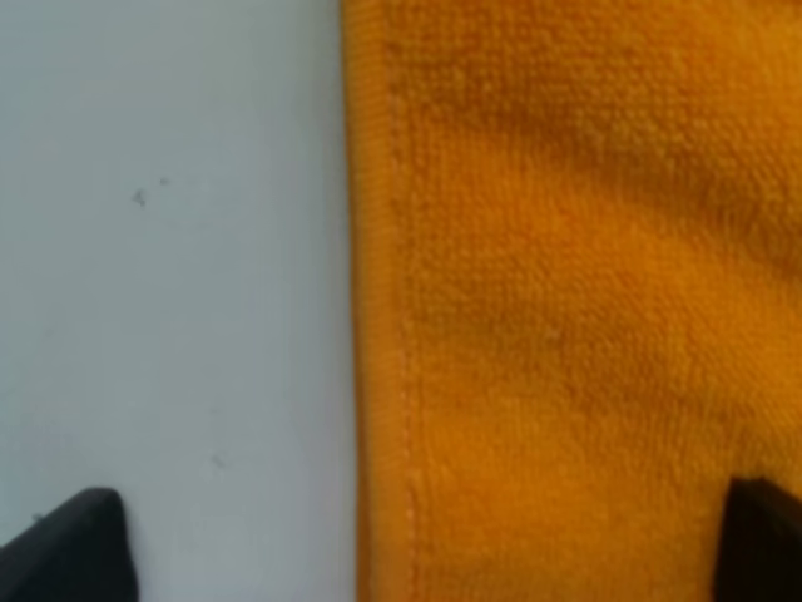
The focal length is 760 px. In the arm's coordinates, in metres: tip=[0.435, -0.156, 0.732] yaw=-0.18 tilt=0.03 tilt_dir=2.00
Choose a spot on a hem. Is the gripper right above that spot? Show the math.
Hem: at (377, 378)
Spot straight below the gripper: (419, 492)
Gap right in the picture ≈ -0.006 m
Gap up in the picture ≈ 0.023 m
Picture right, in the arm's axes = (cos(yaw), sin(yaw)) = (cos(-0.18), sin(-0.18)) = (0.984, -0.179)
Picture up, in the arm's axes = (-sin(yaw), cos(yaw)) = (0.179, 0.984)
Move = gap right × picture right + gap up × picture up = -0.006 × (0.984, -0.179) + 0.023 × (0.179, 0.984) = (-0.002, 0.024) m
Target = tip + move = (0.435, -0.156) + (-0.002, 0.024) = (0.433, -0.132) m
Distance to move = √((-0.002)² + 0.024²) = 0.024 m
Lined up (within 0.02 m)? 0.024 ≥ 0.02, so no
